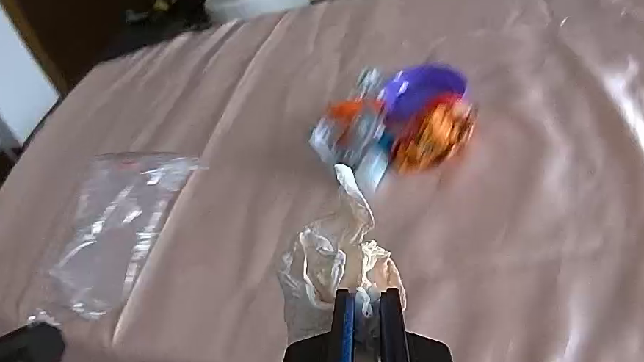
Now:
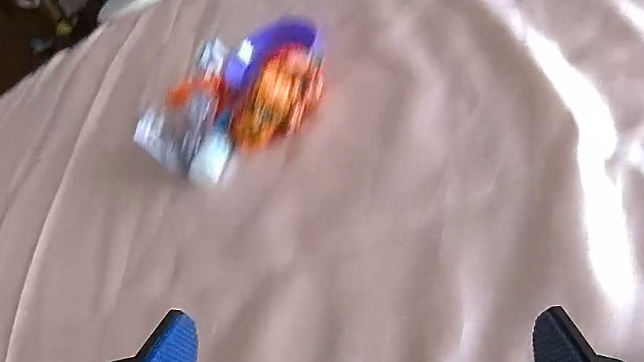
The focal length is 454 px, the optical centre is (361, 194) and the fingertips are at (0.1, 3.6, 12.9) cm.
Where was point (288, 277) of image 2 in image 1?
[438, 281]
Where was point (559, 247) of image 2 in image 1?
[642, 294]
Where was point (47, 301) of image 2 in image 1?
[179, 266]
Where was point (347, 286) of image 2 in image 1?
[485, 296]
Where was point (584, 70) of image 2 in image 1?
out of view
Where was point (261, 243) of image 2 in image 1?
[415, 251]
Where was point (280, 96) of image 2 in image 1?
[442, 134]
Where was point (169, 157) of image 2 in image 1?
[335, 164]
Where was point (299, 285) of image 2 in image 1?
[447, 289]
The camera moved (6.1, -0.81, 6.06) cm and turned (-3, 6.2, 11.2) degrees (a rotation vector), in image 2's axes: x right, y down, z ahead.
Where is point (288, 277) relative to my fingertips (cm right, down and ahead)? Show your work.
Match in image 1: (438, 281)
Lens distortion: small
Corrected for the turn = (438, 281) rotated by (3, -6.2, -11.2) degrees = (401, 244)
Parallax in x = 401 - 288 = 113 px
Pixels from centre = 401 - 361 = 40 px
Depth = (focal length * move right - pixels from centre * move ahead) / parallax = (454 * 6.1 - 40 * 6.06) / 113 = (2769.4 - 242.4) / 113 = 2527 / 113 = 22.4 cm
Right of the camera = (x - centre x) * depth / focal length = (288 - 361) * 22.4 / 454 = -3.6 cm
Down from the camera = (y - centre y) * depth / focal length = (277 - 194) * 22.4 / 454 = 4.1 cm
Offset = (right, down, depth) - fingertips = (-3.6, 4.1, 22.4) - (0.1, 3.6, 12.9) = (-3.7, 0.5, 9.5) cm
Is that point where the fingertips would close? no
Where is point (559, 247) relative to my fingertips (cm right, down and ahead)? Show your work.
Match in image 1: (642, 294)
Lens distortion: too large to triangulate
Estimated depth ≈ 18.3 cm
Right of the camera ≈ 8.6 cm
Down from the camera ≈ 2.3 cm
Offset = (right, down, depth) - fingertips = (8.6, 2.3, 18.3) - (0.1, 3.6, 12.9) = (8.5, -1.3, 5.4) cm
Is that point where the fingertips would close? no
